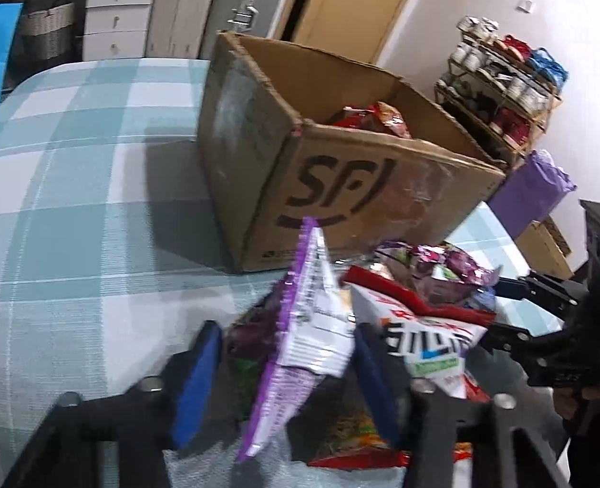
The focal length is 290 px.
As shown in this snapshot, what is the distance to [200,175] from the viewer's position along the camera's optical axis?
29.7 cm

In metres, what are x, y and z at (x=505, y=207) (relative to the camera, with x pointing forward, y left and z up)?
(1.676, -1.429, 0.260)

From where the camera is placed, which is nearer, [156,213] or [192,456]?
[192,456]

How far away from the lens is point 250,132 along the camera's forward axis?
17.6 cm

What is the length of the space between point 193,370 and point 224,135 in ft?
0.62

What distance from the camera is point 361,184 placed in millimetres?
186

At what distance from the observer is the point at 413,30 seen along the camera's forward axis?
2437mm

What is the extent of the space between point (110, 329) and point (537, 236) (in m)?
2.07

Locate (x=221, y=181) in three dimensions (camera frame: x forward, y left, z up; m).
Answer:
(0.236, 0.065, 0.052)

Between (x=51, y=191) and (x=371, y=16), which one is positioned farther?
(x=371, y=16)

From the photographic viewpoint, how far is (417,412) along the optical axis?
0.229ft

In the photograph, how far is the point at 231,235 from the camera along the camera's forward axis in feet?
0.73

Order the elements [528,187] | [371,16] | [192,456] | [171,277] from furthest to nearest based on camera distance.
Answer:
[371,16] → [528,187] → [171,277] → [192,456]

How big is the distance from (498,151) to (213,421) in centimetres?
245.7

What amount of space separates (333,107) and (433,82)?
2.83 metres

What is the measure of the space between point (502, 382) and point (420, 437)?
28.9 centimetres

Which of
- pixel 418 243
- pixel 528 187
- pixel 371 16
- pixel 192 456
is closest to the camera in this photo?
pixel 192 456

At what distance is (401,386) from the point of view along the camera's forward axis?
0.08 metres

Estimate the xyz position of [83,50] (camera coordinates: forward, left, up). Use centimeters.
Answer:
(137.3, 158.0, 146.1)

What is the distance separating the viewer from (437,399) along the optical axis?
0.07 meters

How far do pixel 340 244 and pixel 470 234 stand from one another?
32.5 centimetres

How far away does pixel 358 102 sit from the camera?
1.188 ft

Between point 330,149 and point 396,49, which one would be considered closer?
point 330,149
